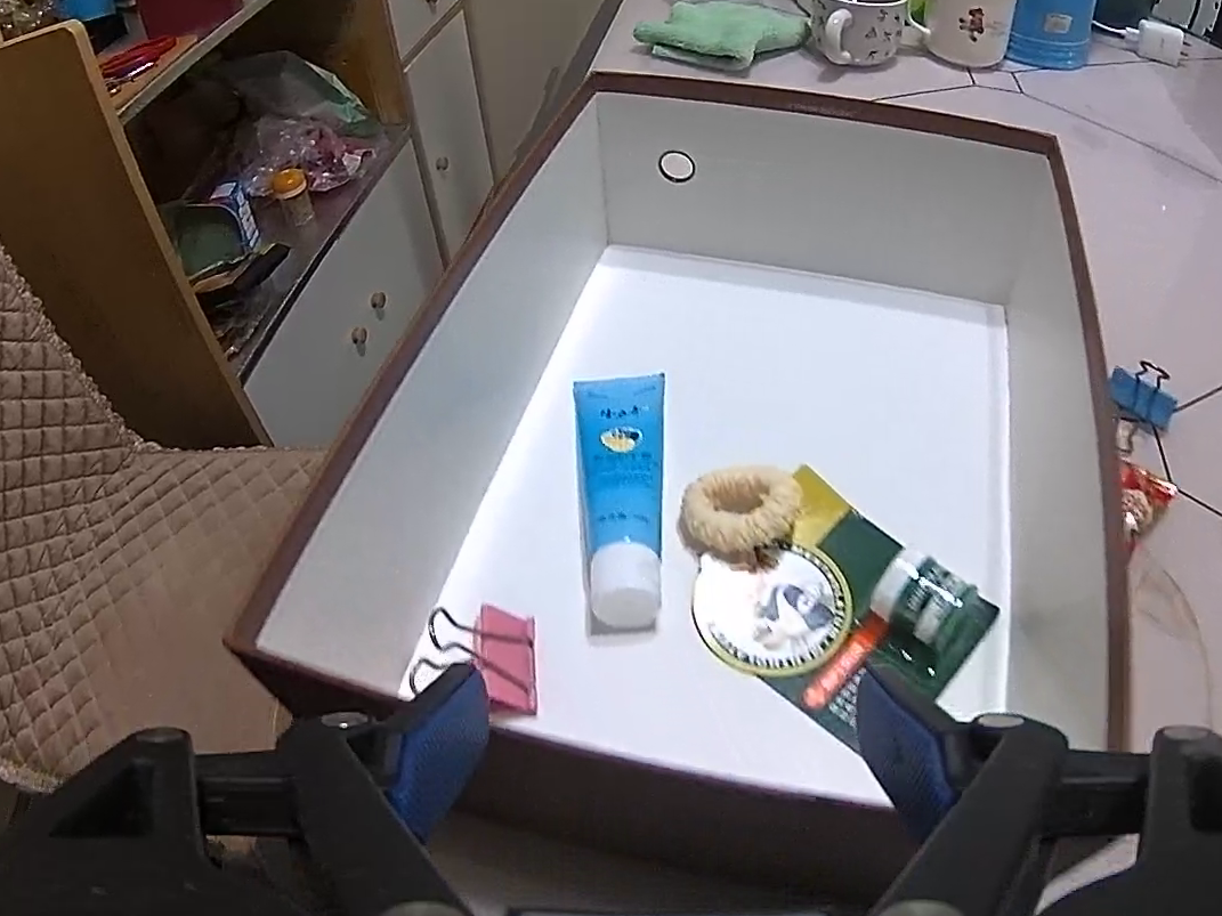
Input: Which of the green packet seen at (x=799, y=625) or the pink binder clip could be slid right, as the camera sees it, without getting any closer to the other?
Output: the green packet
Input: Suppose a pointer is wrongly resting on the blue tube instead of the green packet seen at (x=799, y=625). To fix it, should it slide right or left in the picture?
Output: right
